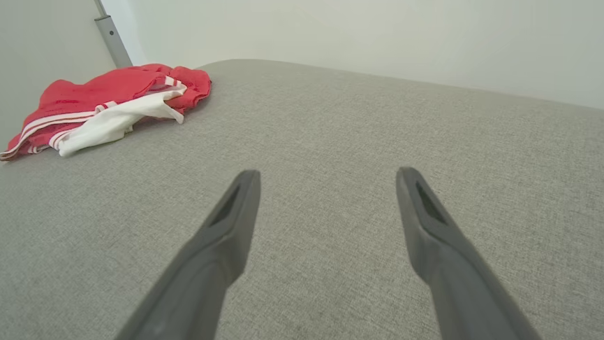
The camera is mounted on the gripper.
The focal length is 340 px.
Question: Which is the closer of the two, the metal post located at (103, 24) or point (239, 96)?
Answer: Point (239, 96).

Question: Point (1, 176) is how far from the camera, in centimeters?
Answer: 38.1 cm.

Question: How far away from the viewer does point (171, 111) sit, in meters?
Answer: 0.348 m.

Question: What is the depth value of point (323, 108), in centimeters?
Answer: 33.6 cm.

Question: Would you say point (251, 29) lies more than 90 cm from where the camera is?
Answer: No.

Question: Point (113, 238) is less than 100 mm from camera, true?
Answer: No.

